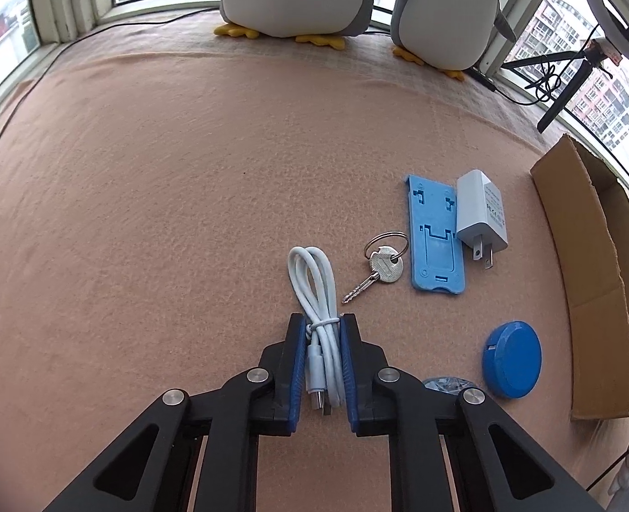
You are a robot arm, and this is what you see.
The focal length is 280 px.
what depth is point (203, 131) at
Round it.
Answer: 0.16 metres
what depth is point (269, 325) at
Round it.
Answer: 0.12 metres
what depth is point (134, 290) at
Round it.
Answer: 0.12 metres
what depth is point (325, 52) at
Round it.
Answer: 0.23 metres
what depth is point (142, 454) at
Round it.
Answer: 0.05 metres
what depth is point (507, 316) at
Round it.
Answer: 0.15 metres
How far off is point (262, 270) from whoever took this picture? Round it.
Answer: 0.13 metres
